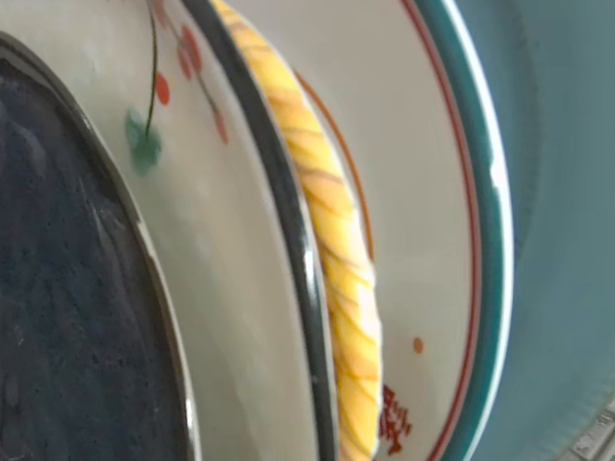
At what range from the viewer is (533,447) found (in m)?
0.127

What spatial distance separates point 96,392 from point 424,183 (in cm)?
8.0

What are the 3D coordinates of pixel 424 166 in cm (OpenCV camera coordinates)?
(2.2, -1.1, 11.4)

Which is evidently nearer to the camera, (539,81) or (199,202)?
(199,202)

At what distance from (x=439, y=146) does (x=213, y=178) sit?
0.047 metres

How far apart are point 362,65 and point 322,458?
7.8 centimetres

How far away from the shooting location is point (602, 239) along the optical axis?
0.120 meters

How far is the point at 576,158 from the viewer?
123 mm

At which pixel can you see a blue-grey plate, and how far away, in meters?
(584, 123), 0.122 meters

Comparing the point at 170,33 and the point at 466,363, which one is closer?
the point at 170,33

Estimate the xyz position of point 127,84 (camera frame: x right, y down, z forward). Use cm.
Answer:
(-3.6, -2.7, 9.9)

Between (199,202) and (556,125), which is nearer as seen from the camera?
(199,202)

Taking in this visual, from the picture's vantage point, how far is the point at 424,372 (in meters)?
0.121

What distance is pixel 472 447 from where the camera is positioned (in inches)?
4.39

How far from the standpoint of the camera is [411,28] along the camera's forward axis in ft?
0.354

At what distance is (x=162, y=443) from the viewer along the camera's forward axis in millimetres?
84

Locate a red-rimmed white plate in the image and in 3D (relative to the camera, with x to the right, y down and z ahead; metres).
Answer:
(364,84), at (0.010, -0.028, 0.120)

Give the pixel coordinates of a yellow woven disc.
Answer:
[338, 256]

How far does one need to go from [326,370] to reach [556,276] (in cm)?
7.0

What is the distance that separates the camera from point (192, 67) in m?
0.083

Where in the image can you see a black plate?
[22, 357]

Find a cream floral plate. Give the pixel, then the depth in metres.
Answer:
(100, 46), 0.101 metres
